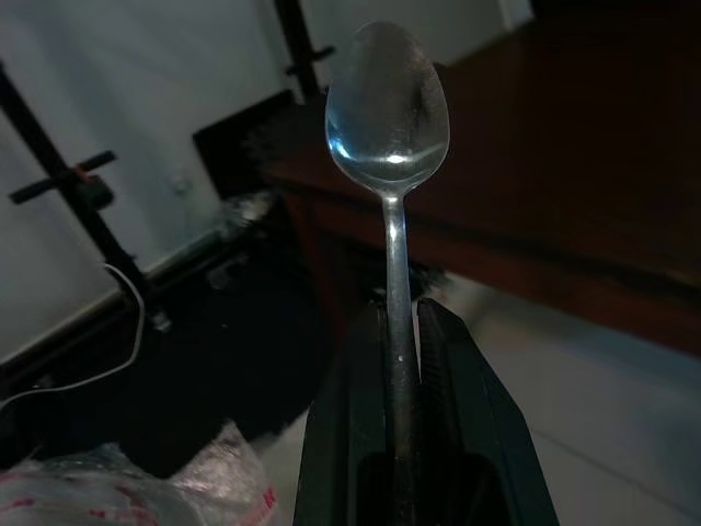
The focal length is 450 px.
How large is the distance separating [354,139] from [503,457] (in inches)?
3.83

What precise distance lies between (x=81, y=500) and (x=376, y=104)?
893mm

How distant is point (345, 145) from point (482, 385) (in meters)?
0.085

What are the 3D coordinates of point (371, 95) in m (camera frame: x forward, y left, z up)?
(0.137, -0.007, 0.049)

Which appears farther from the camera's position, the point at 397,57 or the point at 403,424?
the point at 397,57

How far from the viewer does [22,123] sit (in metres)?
0.999

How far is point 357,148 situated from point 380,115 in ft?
0.042

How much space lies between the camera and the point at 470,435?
6.8cm

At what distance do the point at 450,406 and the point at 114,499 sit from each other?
2.999 feet

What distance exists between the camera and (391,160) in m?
0.130

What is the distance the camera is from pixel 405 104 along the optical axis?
5.32 inches

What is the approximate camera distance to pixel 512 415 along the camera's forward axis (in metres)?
0.072

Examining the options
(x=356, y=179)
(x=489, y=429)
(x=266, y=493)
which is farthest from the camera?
(x=266, y=493)

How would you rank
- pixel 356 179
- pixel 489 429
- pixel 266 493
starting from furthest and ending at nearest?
pixel 266 493 → pixel 356 179 → pixel 489 429

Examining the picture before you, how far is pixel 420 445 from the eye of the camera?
0.080m

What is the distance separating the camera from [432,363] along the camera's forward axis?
0.274ft

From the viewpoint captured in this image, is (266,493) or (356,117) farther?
(266,493)

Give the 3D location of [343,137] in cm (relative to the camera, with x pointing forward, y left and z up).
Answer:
(13.5, 0.2, 3.6)

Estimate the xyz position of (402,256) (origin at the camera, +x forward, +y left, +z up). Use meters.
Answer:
(0.112, -0.013, -0.001)

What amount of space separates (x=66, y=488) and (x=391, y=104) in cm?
92.3

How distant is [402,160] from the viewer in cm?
13.0

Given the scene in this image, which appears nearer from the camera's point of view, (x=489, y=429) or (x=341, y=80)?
(x=489, y=429)

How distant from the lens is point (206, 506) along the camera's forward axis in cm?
83.0
